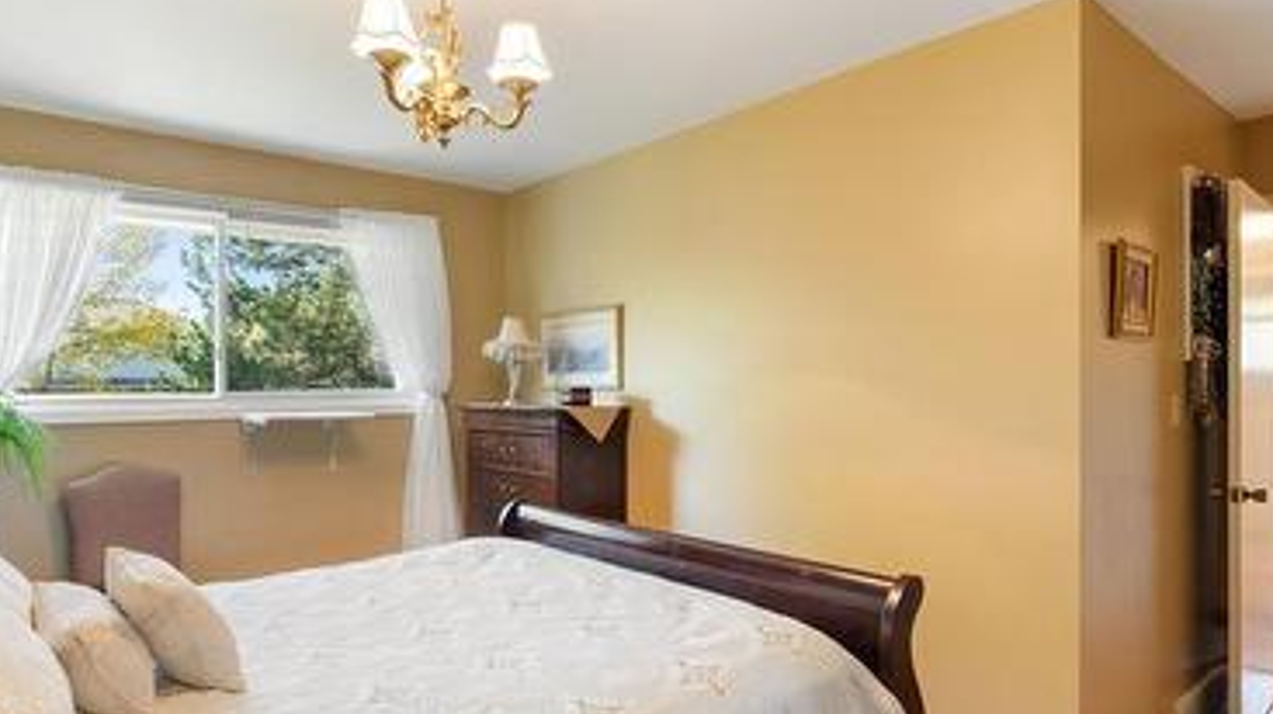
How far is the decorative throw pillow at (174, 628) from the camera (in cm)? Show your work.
Opposite edges: (121, 547), (225, 692)
True size ≈ 33.8 cm
Apparent size = sqrt((225 - 121)^2 + (692 - 547)^2) = 178 px
Focal length ≈ 780 px
Distance from the camera = focal length * true size / apparent size = 780 * 33.8 / 178 = 148.1 cm
